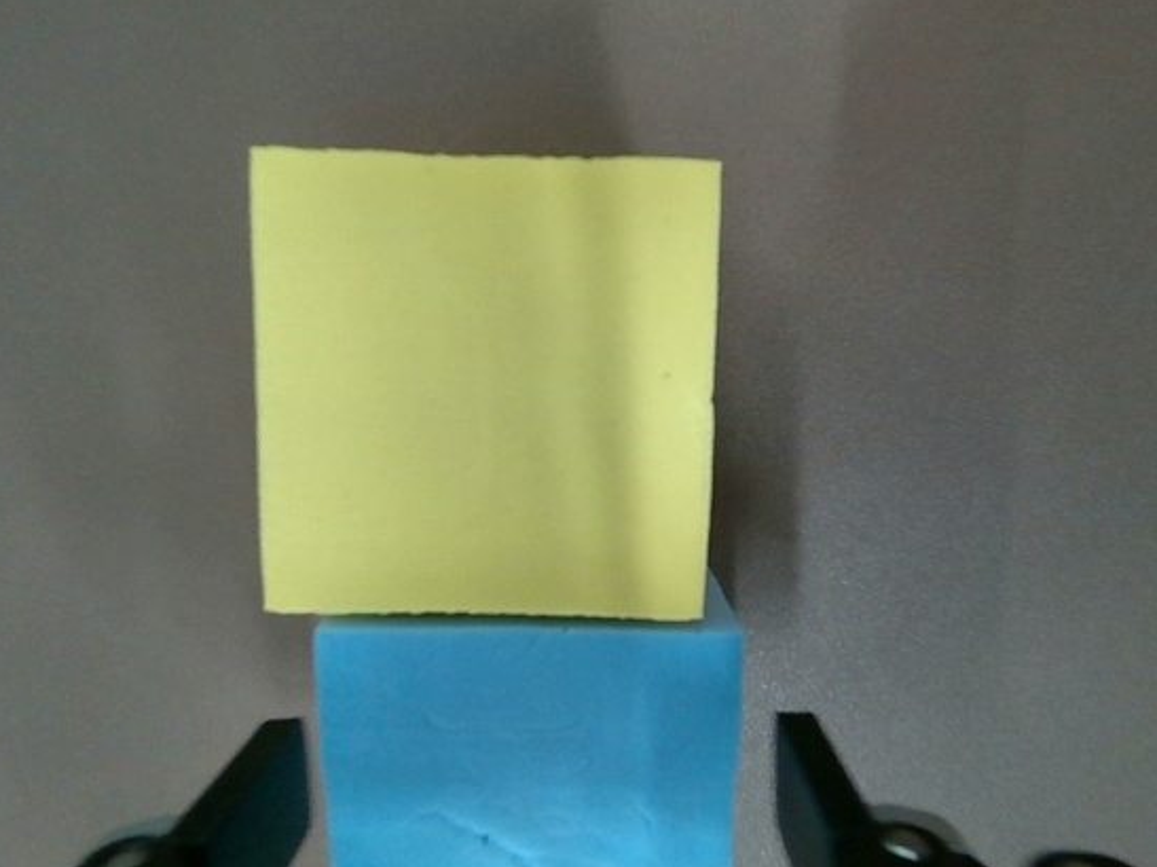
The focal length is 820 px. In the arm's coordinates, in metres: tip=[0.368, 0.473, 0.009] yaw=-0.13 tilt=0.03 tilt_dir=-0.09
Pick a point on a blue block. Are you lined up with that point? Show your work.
Blue block: at (527, 770)
Where the gripper would land: (541, 732)
Error right in the picture ≈ 0.000 m
Error up in the picture ≈ 0.019 m, ignoring height (the point only appears below the landing spot because of the viewpoint)
Picture right, in the arm's axes = (cos(yaw), sin(yaw)) = (cos(-0.13), sin(-0.13)) = (0.992, -0.130)
Picture up, in the arm's axes = (-sin(yaw), cos(yaw)) = (0.130, 0.992)
Move = error right · picture right + error up · picture up = 0.000 · (0.992, -0.130) + 0.019 · (0.130, 0.992) = (0.002, 0.019) m
New position = tip + move = (0.368, 0.473) + (0.002, 0.019) = (0.370, 0.492) m
Length of the move = √(0.002² + 0.019²) = 0.019 m
Lined up (within 0.02 m)? 0.019 < 0.02, so yes
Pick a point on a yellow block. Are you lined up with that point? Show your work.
Yellow block: at (485, 379)
Where the gripper would land: (541, 732)
Error right in the picture ≈ -0.005 m
Error up in the picture ≈ 0.073 m
Picture right, in the arm's axes = (cos(yaw), sin(yaw)) = (cos(-0.13), sin(-0.13)) = (0.992, -0.130)
Picture up, in the arm's axes = (-sin(yaw), cos(yaw)) = (0.130, 0.992)
Move = error right · picture right + error up · picture up = -0.005 · (0.992, -0.130) + 0.073 · (0.130, 0.992) = (0.005, 0.073) m
New position = tip + move = (0.368, 0.473) + (0.005, 0.073) = (0.373, 0.546) m
Length of the move = √(0.005² + 0.073²) = 0.073 m
Lined up (within 0.02 m)? 0.073 ≥ 0.02, so no
